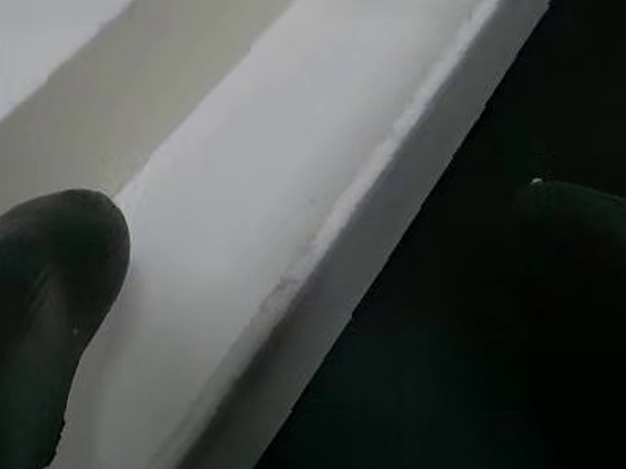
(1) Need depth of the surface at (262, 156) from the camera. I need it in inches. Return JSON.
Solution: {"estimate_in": 5.2}
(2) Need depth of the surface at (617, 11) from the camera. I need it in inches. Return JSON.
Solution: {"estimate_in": 5.6}
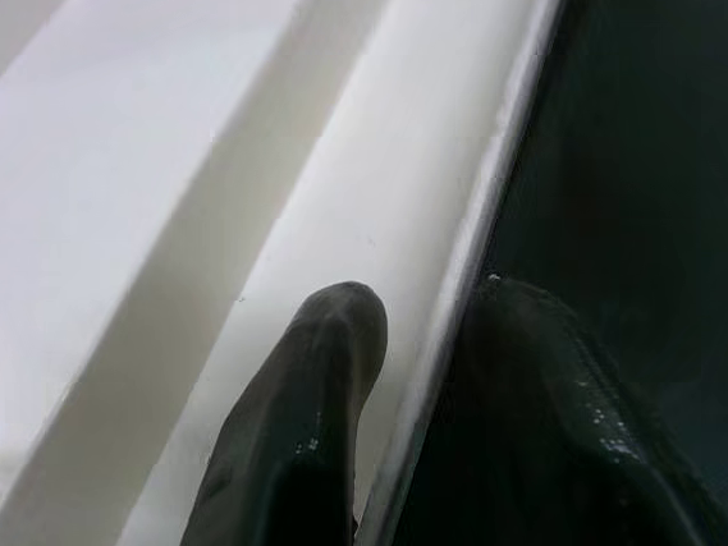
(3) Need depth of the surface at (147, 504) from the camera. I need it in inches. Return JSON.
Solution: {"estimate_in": 4.9}
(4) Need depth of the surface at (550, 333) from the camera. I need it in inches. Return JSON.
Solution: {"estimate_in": 2.7}
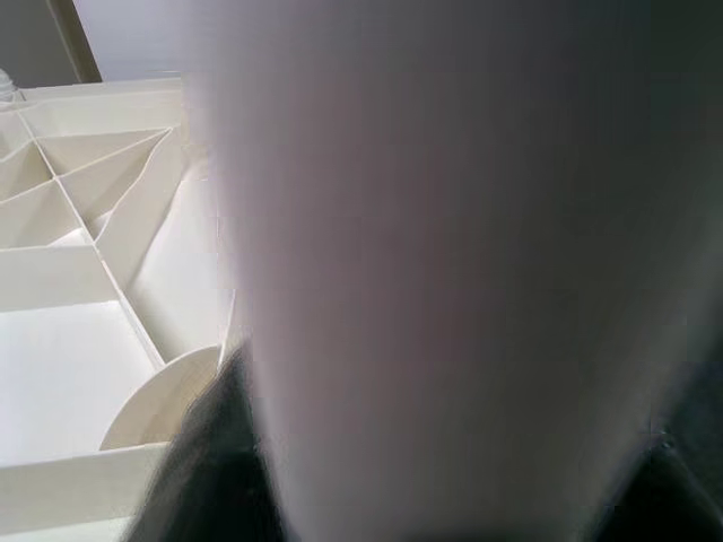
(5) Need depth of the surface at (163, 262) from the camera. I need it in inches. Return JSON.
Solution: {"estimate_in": 8.9}
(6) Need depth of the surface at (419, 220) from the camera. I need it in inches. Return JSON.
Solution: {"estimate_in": 1.8}
